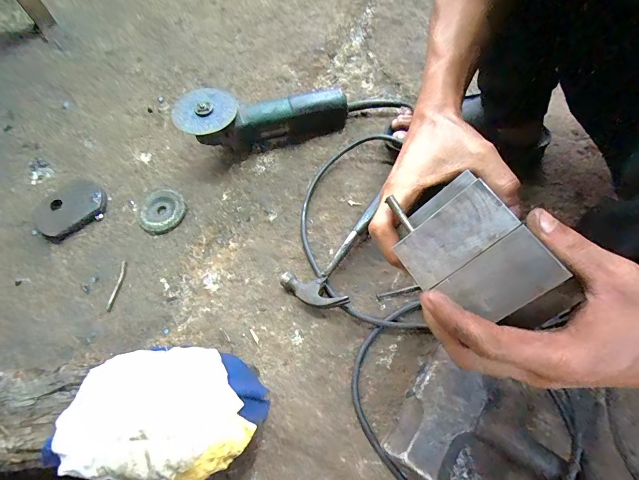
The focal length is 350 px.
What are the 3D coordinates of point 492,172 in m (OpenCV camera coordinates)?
(0.128, -0.050, 0.255)

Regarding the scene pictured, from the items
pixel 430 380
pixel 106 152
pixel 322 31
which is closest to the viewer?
pixel 430 380

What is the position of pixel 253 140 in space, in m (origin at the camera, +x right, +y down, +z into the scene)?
(-0.116, -0.173, 0.602)

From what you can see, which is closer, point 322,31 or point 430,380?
point 430,380

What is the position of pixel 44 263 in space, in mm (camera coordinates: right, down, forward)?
(-439, 38, 553)

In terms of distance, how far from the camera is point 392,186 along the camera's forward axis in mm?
276

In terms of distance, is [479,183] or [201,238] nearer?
[479,183]

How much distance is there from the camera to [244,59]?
743 millimetres

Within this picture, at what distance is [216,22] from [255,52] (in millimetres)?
171

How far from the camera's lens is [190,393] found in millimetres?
363

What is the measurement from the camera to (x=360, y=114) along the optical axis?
65.3cm

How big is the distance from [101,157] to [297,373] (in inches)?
20.93

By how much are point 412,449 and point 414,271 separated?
9.21 inches

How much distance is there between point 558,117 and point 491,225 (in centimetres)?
55.3

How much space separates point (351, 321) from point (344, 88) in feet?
1.52

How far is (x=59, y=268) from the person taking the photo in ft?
1.80

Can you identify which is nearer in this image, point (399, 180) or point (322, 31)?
point (399, 180)

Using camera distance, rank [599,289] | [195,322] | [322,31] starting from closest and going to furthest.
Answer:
[599,289] < [195,322] < [322,31]

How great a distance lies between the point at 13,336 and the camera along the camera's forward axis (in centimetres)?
50.2

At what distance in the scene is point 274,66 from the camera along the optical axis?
737 mm

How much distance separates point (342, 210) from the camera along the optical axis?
1.889ft

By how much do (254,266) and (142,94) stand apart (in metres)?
0.46

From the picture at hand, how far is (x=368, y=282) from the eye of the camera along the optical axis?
516 mm
